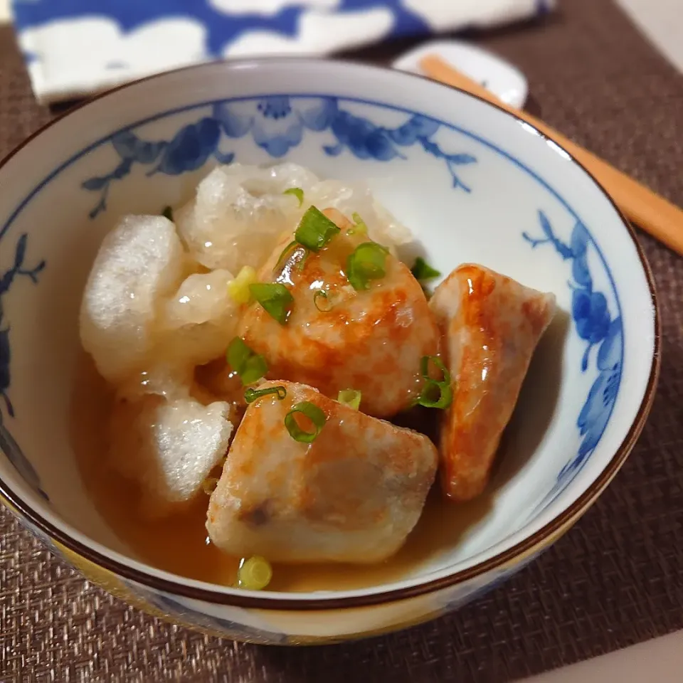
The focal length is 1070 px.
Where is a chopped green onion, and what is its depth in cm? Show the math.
Pixel: (435, 385)
Endpoints: (431, 356), (438, 408)
Apparent size = sqrt((438 - 431)^2 + (408 - 356)^2) = 52 px
Actual size ≈ 1.0 cm
Distance from the camera = focal length * actual size / apparent size = 1070 * 1.0 / 52 = 20.6 cm
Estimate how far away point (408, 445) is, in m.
0.192
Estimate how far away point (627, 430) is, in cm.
17.5
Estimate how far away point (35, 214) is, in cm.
20.6
